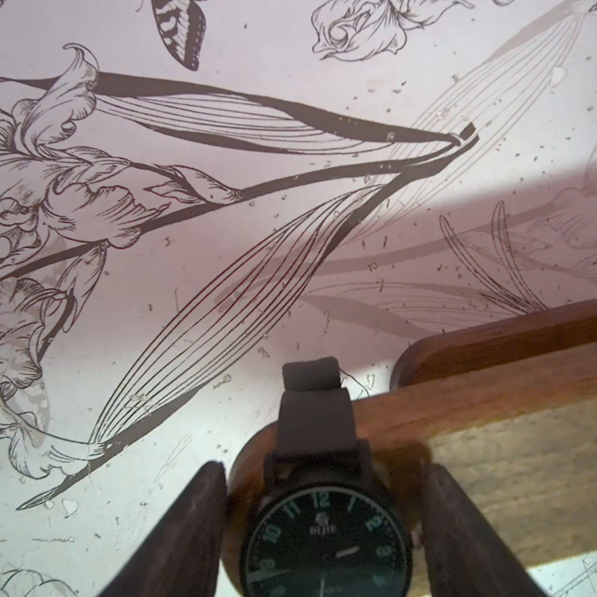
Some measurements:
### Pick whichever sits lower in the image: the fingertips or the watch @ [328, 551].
the watch @ [328, 551]

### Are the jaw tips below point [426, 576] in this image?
no

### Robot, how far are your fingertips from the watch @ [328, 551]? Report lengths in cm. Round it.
2

